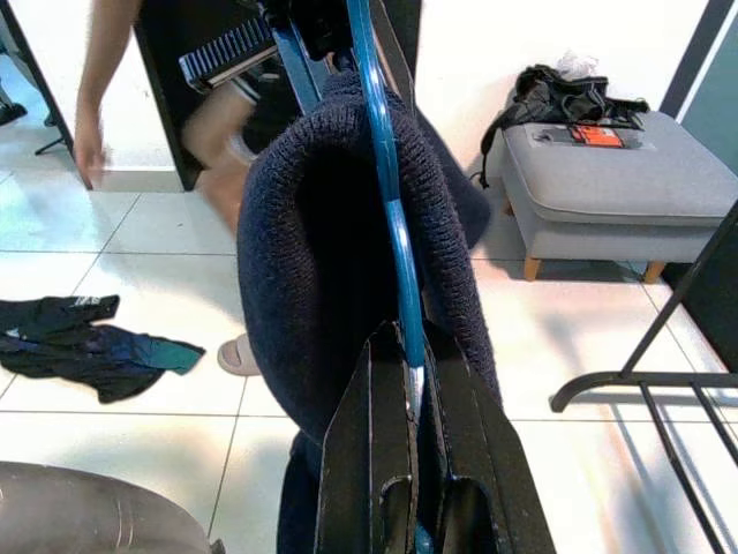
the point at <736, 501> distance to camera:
85cm.
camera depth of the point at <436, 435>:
7cm.
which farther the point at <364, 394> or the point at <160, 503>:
The point at <160, 503>.
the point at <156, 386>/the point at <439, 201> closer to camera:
The point at <439, 201>.
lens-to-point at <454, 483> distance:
7cm.
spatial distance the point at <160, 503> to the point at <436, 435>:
39cm.
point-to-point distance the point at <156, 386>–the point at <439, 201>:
105cm.
